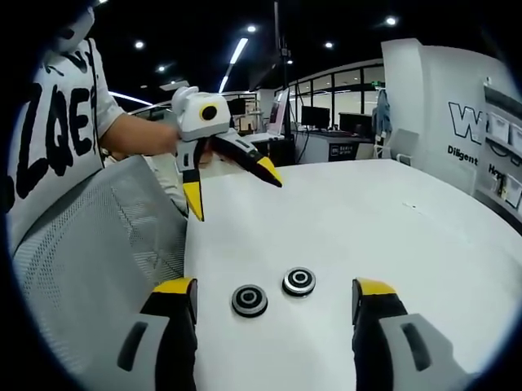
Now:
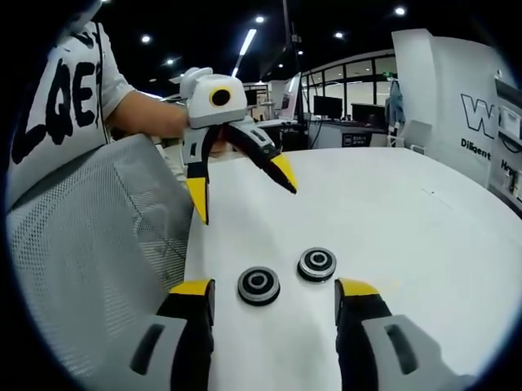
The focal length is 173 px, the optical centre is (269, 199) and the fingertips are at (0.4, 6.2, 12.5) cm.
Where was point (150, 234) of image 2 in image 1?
[142, 245]
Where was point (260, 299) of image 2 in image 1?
[251, 312]
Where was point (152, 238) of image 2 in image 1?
[144, 248]
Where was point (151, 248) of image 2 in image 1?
[143, 258]
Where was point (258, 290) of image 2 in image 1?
[249, 305]
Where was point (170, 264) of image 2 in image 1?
[161, 274]
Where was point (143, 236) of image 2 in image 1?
[136, 247]
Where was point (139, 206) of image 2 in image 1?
[133, 220]
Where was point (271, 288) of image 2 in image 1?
[260, 303]
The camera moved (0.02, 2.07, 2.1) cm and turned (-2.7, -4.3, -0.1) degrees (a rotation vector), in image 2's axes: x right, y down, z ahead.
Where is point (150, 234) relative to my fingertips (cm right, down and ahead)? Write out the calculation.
In image 1: (142, 245)
Lens distortion: too large to triangulate
Depth by eye ≈ 20.5 cm
Right of the camera ≈ -17.4 cm
Down from the camera ≈ 5.0 cm
From the fingertips = (right, down, depth) − fingertips = (-17.4, 5.0, 20.5) − (0.4, 6.2, 12.5) = (-17.8, -1.2, 8.0) cm
Between the fingers? no
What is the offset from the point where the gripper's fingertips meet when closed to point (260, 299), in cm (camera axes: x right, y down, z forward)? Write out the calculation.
In image 1: (251, 312)
Lens distortion: too large to triangulate
Depth by eye ≈ 14.4 cm
Right of the camera ≈ -0.8 cm
Down from the camera ≈ 9.4 cm
From the fingertips = (right, down, depth) − fingertips = (-0.8, 9.4, 14.4) − (0.4, 6.2, 12.5) = (-1.2, 3.2, 1.9) cm
Between the fingers? no
